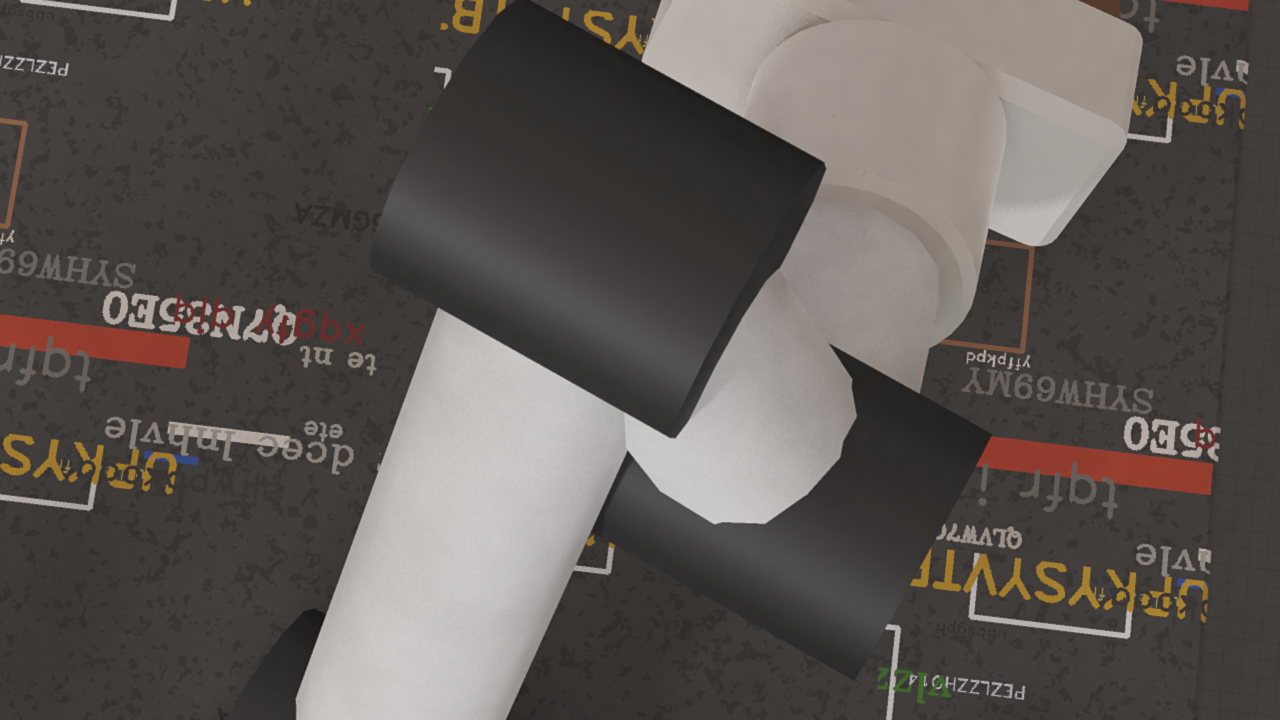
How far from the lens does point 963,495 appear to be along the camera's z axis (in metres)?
1.01

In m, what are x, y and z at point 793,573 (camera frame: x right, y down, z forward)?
(0.035, 0.049, 0.697)

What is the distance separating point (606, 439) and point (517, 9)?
0.10m

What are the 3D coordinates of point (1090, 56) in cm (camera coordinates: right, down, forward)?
(12.1, -8.1, 81.7)

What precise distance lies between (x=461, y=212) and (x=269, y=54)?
0.43 metres

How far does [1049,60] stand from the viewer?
2.659 ft

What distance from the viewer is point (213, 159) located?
103.2cm

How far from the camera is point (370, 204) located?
40.52 inches

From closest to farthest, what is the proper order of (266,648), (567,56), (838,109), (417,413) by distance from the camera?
(567,56), (417,413), (838,109), (266,648)

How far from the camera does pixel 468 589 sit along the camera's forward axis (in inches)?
27.71

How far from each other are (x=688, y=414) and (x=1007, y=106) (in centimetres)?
18.9

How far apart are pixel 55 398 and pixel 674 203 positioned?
0.44 meters

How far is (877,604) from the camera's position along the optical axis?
693mm

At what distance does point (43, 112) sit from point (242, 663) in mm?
201

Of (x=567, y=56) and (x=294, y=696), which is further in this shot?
(x=294, y=696)

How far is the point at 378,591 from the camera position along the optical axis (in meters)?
0.72

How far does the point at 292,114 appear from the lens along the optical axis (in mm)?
1036

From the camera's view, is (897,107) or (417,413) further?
(897,107)

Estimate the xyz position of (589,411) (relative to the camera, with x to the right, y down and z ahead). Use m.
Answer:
(-0.011, 0.011, 0.660)

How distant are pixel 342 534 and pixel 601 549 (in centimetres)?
8.5

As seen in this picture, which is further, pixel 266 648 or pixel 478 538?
pixel 266 648

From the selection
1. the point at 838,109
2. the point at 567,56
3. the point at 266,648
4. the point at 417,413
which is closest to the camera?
the point at 567,56

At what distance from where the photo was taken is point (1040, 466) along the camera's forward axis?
1.01 metres
